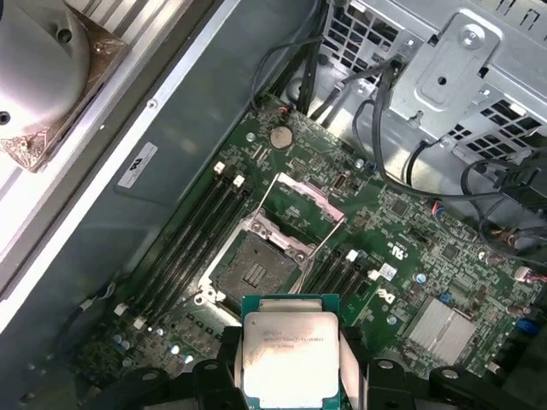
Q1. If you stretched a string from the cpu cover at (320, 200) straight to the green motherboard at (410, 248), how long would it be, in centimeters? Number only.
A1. 9.1

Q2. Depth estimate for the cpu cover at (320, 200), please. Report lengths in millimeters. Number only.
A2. 302

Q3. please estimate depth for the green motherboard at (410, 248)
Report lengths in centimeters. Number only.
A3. 29.9

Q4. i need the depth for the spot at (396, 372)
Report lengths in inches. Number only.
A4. 4.1

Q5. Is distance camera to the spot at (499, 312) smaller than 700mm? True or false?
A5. true

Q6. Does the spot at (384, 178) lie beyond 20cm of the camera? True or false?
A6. true

